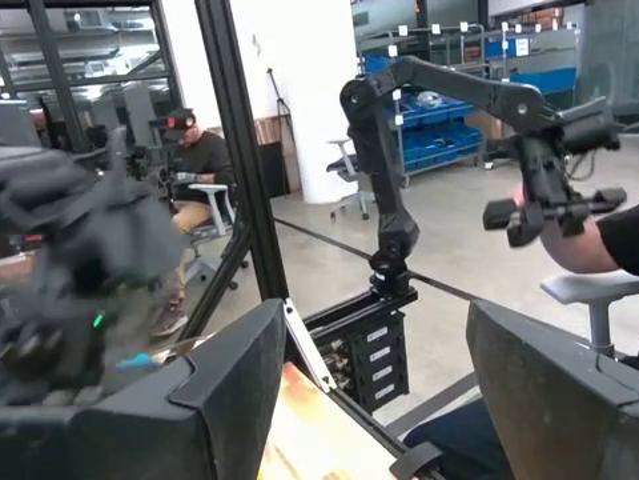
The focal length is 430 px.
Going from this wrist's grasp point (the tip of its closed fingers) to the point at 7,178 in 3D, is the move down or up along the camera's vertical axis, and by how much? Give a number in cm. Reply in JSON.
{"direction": "up", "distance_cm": 6.5}

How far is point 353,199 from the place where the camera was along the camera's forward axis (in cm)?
447.2

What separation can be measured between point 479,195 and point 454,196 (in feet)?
0.840

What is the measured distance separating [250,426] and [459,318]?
2.447 m

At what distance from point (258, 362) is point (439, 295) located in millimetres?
2702

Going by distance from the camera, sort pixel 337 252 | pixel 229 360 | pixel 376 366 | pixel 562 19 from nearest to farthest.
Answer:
pixel 229 360, pixel 376 366, pixel 337 252, pixel 562 19

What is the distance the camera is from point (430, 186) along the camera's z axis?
5.009 metres

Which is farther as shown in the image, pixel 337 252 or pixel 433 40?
pixel 433 40

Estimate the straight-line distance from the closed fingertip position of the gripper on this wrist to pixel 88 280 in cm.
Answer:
26.8

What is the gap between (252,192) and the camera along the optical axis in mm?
623

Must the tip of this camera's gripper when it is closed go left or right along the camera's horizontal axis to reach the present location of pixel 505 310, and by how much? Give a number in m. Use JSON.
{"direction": "right", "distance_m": 0.026}

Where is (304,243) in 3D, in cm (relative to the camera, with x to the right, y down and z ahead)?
(-12.7, 3.0, 374.8)

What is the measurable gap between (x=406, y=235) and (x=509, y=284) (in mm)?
2077

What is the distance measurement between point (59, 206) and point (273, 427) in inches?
15.18

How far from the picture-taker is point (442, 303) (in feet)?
8.332

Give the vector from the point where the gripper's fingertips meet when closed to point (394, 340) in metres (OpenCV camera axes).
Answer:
(0.126, 0.169, 0.696)

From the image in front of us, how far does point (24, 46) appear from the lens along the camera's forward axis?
3.386 meters

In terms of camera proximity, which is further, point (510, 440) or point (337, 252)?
point (337, 252)

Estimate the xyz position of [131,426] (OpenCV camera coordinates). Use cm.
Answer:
(-1.8, 1.8, 4.2)

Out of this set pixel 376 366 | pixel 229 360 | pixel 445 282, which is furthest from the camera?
pixel 445 282

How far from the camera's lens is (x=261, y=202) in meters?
0.631

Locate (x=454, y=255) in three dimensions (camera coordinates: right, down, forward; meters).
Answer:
(0.987, 0.112, 3.097)

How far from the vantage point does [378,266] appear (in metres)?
0.815

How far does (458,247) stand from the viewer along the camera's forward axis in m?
3.212

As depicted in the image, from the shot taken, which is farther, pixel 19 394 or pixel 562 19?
pixel 562 19

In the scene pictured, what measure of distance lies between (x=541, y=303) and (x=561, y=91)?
4024 millimetres

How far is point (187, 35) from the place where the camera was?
3943 millimetres
